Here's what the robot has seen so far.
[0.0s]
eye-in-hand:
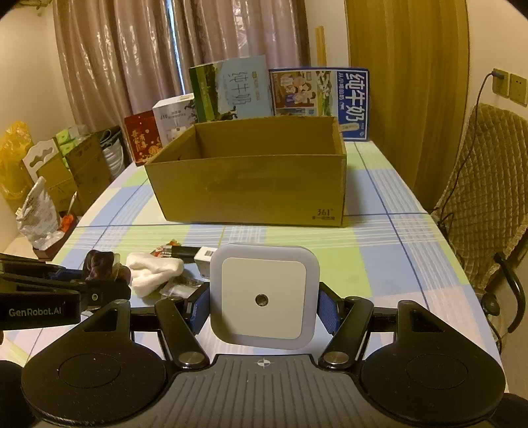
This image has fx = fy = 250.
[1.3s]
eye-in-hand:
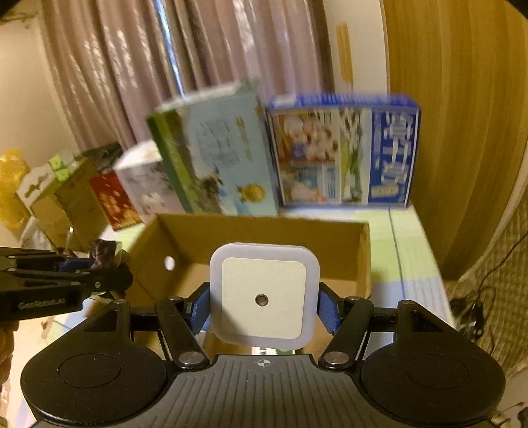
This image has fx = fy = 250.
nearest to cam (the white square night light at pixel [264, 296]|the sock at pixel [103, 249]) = The white square night light.
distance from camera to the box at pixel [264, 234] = 35 cm.
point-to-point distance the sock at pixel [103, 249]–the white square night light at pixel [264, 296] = 15 cm.
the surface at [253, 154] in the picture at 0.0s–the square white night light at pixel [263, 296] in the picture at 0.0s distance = 48 cm.
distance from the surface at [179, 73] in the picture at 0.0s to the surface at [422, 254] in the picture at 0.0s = 159 cm.
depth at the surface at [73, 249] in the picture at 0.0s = 43 cm.
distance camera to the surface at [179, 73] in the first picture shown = 127 cm.
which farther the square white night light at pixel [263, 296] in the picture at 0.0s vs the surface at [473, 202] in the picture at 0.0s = The surface at [473, 202] in the picture at 0.0s.
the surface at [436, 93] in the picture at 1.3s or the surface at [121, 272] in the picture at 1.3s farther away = The surface at [436, 93] in the picture at 1.3s.
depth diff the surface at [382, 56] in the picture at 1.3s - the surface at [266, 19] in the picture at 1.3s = -51 cm.
